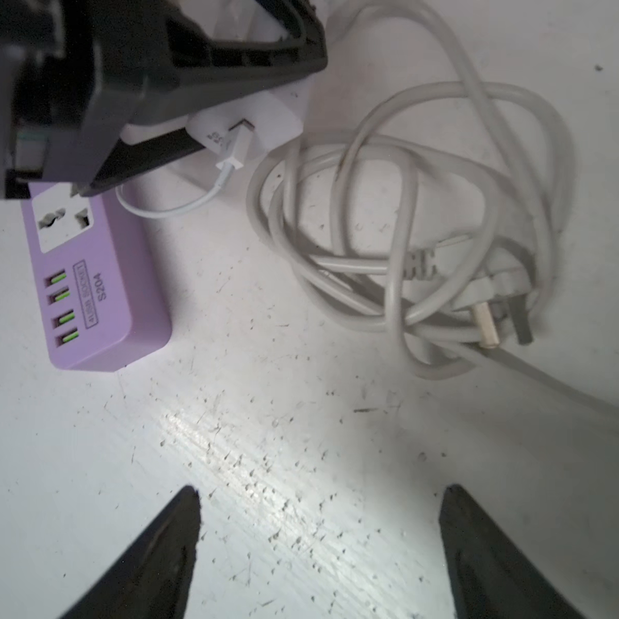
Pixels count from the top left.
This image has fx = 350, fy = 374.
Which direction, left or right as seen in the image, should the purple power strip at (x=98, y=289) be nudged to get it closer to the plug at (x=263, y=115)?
right
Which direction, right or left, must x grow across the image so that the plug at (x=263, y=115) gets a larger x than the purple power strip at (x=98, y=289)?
right
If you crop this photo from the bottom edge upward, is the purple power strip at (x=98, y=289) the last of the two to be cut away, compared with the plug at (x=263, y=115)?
no
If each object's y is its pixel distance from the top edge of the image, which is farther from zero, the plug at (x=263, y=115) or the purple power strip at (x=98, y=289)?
the purple power strip
